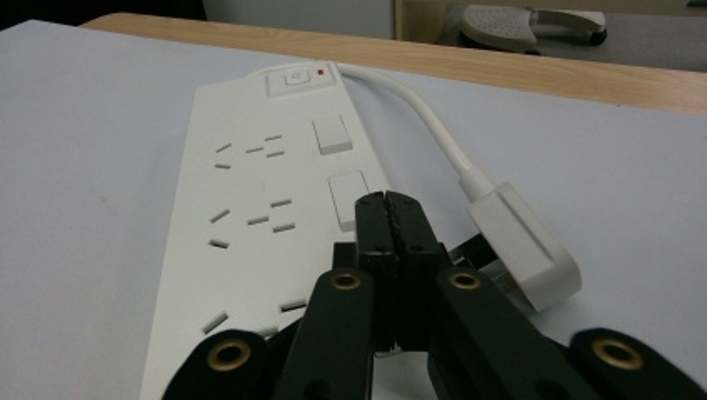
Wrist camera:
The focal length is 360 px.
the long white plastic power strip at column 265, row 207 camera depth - 5.3 inches.
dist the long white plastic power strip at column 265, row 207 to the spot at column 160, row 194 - 3.3 inches.
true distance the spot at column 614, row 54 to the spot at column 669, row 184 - 67.9 inches.
